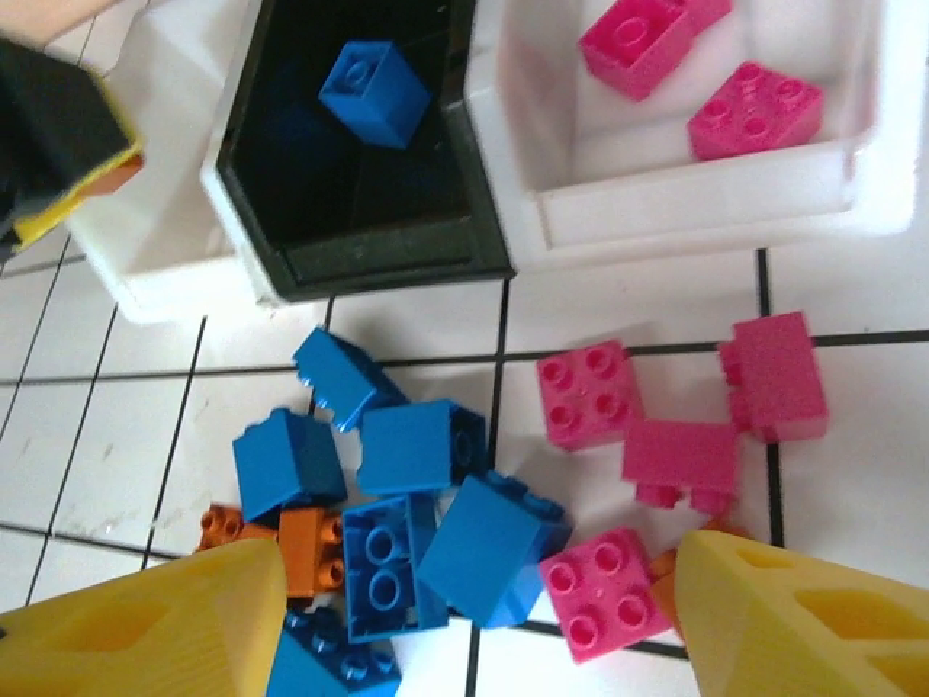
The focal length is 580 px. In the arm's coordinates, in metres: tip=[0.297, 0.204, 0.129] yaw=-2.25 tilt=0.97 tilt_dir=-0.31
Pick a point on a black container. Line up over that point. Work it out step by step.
Black container: at (362, 260)
Spot straight below the gripper: (628, 581)
Gap right in the image: about -0.090 m
Gap up in the image: about 0.128 m
Image right, in the arm's axes = (cos(yaw), sin(yaw)) = (cos(-2.25), sin(-2.25)) = (-0.628, -0.778)
Image up, in the arm's axes = (-sin(yaw), cos(yaw)) = (0.778, -0.628)
Move = gap right * image right + gap up * image up = -0.090 * (-0.628, -0.778) + 0.128 * (0.778, -0.628) = (0.156, -0.010) m
Target = tip + move = (0.297, 0.204) + (0.156, -0.010) = (0.453, 0.194) m
Distance to move = sqrt(0.156^2 + (-0.010)^2) = 0.156 m
Lined up before the move (within 0.02 m)? 0.156 >= 0.02, so no
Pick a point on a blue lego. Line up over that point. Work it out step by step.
Blue lego: at (375, 90)
Spot straight below the gripper: (628, 581)
Gap right in the image: about -0.083 m
Gap up in the image: about 0.214 m
Image right, in the arm's axes = (cos(yaw), sin(yaw)) = (cos(-2.25), sin(-2.25)) = (-0.628, -0.778)
Image up, in the arm's axes = (-sin(yaw), cos(yaw)) = (0.778, -0.628)
Move = gap right * image right + gap up * image up = -0.083 * (-0.628, -0.778) + 0.214 * (0.778, -0.628) = (0.219, -0.070) m
Target = tip + move = (0.297, 0.204) + (0.219, -0.070) = (0.516, 0.134) m
Distance to move = sqrt(0.219^2 + (-0.070)^2) = 0.230 m
Lined up before the move (within 0.02 m)? 0.230 >= 0.02, so no
